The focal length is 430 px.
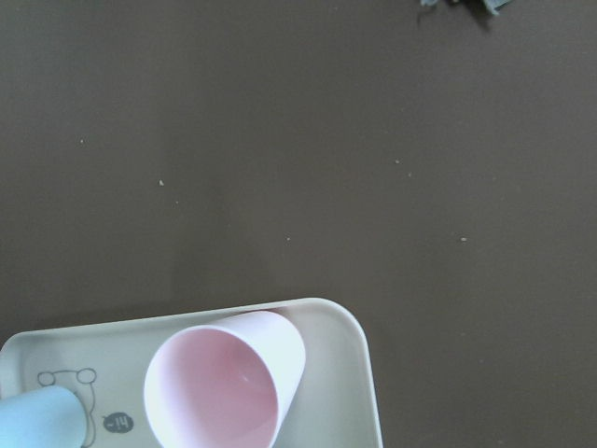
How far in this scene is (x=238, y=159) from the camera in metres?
0.30

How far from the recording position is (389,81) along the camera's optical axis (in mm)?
272

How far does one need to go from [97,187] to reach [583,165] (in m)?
0.33

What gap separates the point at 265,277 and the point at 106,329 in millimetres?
138

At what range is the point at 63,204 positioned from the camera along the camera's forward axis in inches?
13.64

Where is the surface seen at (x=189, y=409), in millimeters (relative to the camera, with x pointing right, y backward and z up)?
(-64, -252, -109)

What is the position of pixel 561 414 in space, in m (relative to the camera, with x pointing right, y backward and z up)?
(0.151, -0.247, -0.111)

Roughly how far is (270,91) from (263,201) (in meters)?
0.07

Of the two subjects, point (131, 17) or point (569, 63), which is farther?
point (131, 17)

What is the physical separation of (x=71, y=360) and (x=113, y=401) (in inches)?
1.92

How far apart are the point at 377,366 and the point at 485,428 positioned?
7.2 centimetres

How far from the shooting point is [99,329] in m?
0.34

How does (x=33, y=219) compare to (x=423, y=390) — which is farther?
(x=33, y=219)

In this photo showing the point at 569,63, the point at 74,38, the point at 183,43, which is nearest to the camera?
the point at 569,63

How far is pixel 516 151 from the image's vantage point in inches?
9.94

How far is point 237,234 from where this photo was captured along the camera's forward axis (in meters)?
0.30

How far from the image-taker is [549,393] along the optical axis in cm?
24.9

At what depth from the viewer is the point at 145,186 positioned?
32.4 centimetres

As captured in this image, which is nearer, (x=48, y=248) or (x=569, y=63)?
(x=569, y=63)

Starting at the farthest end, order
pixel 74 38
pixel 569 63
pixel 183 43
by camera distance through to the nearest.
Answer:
pixel 74 38, pixel 183 43, pixel 569 63

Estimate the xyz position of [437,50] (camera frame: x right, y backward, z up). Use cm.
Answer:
(8.4, -26.4, 10.5)

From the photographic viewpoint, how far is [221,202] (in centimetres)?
30.7

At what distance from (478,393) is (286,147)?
0.20 m
